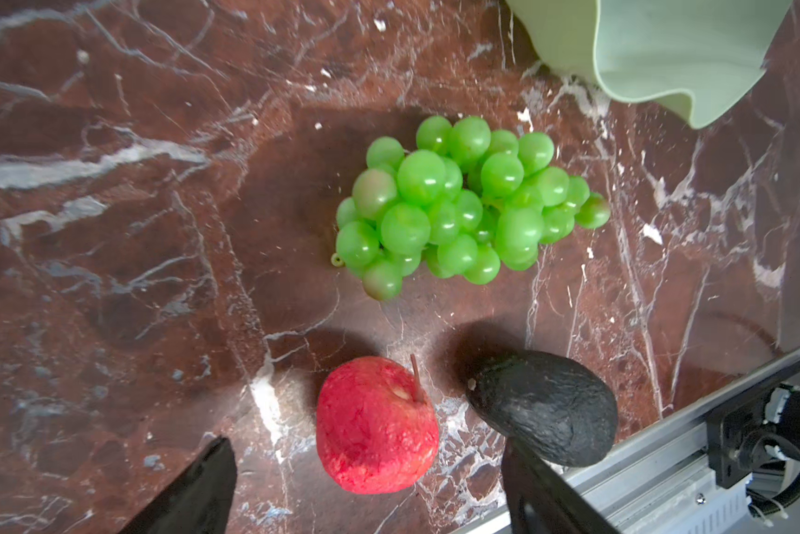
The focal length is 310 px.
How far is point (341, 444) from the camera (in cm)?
12.6
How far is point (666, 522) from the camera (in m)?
0.273
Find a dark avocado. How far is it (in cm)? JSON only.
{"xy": [546, 415], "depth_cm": 15.8}
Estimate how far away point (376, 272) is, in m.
0.135
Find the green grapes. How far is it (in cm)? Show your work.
Position in the image: (458, 207)
Edge pixels: (427, 118), (488, 283)
Size in pixels = √((488 - 427)² + (283 - 118)²) = 176 px
Real size ≈ 8.2 cm
Distance from the camera = focal length · real size / size in pixels = 310 · 8.2 / 176 = 14.4 cm
